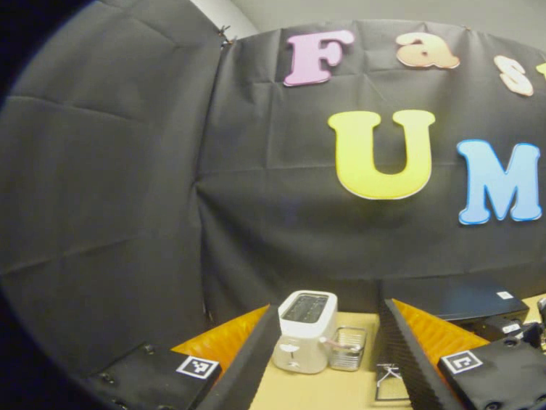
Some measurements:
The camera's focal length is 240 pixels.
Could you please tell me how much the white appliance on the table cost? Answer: Sorry, the photo can't tell me that.
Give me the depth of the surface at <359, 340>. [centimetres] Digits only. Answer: 48.3
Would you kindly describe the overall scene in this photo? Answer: The photo shows a wide-angle view of a light-coloured tabletop with a white appliance and a few metal and dark items on it. Black fabric hangs behind the table, decorated with large colourful letters. Two gripper fingers with orange parts reach in from the bottom of the view.
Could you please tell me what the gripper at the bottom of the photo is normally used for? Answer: It is normally used for grasping and holding objects so they can be picked up or moved.
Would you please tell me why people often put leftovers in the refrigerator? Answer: The cold slows the growth of bacteria, so the food stays safe to eat for longer.
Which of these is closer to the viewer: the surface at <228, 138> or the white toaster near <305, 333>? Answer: white toaster near <305, 333>
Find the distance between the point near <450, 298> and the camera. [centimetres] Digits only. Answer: 37.0
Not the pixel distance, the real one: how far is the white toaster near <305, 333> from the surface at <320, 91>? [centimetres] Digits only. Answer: 84.6
